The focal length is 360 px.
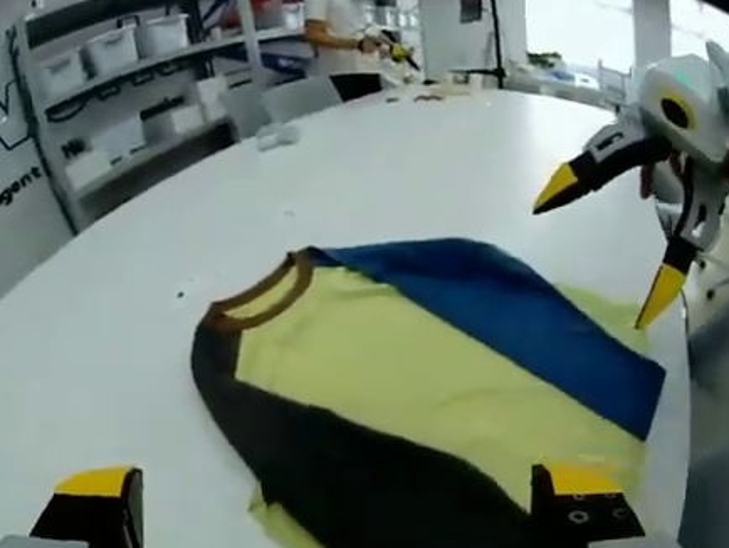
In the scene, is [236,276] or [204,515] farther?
[236,276]

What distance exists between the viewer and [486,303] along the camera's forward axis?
13.86 inches

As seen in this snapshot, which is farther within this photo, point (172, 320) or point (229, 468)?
point (172, 320)

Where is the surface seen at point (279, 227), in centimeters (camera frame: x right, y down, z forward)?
(-13.0, -7.2, 53.7)

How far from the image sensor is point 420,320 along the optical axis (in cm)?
34.4

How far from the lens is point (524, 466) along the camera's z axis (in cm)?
21.1

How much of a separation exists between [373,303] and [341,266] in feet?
0.25

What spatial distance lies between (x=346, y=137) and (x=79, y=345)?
2.695ft

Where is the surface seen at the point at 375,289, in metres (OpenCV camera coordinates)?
(0.012, 0.017, 0.384)

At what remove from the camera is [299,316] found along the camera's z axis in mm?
360

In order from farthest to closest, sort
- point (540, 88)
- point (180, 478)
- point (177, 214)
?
point (540, 88)
point (177, 214)
point (180, 478)

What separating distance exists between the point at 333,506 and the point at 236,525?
0.07m

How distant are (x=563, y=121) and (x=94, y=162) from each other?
87.66 inches

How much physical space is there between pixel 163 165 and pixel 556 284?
2643 millimetres

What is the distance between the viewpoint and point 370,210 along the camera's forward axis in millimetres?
547

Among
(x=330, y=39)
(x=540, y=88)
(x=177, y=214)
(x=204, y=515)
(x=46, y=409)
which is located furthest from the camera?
(x=540, y=88)

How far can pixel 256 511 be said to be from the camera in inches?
7.94

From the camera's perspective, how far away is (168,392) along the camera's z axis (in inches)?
11.63

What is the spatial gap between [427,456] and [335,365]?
0.12 metres

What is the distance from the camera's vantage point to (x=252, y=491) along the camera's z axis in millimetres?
216

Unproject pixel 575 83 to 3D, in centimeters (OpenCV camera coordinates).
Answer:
(195.5, -180.7, 253.7)

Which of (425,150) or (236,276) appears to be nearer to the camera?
(236,276)

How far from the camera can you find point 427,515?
7.49 inches
